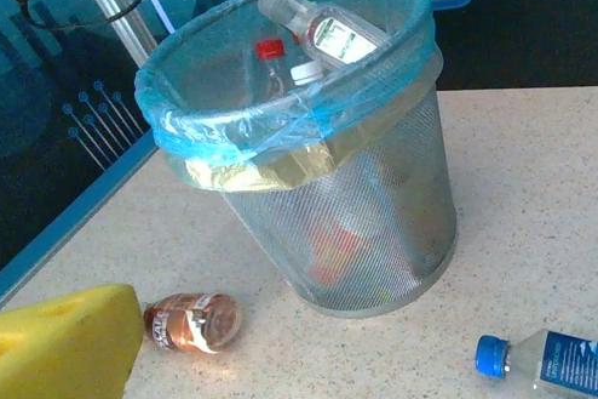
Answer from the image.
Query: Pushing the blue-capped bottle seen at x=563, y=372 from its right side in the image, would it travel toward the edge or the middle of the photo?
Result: the middle
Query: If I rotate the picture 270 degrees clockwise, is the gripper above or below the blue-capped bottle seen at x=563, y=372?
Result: below
